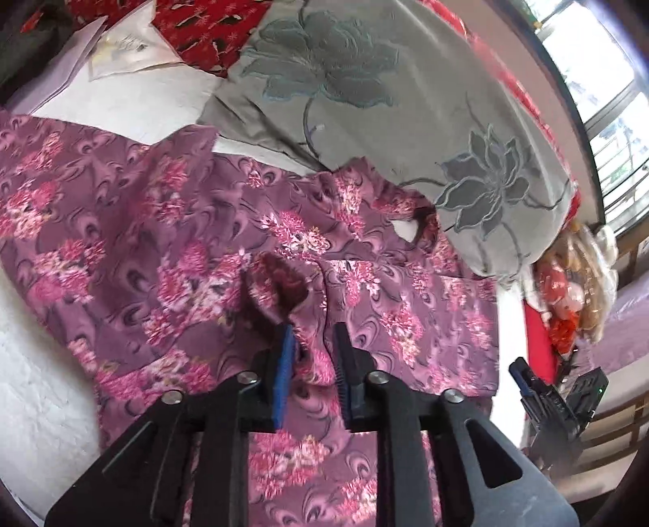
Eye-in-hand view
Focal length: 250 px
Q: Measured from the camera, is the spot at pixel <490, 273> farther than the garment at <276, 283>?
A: yep
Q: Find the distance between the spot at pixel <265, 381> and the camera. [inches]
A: 3.0 inches
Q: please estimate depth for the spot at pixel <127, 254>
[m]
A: 0.109 metres
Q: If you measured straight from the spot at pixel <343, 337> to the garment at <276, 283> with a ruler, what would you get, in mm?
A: 61 millimetres
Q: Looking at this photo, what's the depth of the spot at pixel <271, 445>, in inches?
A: 4.6 inches
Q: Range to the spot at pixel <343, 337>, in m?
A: 0.104 metres
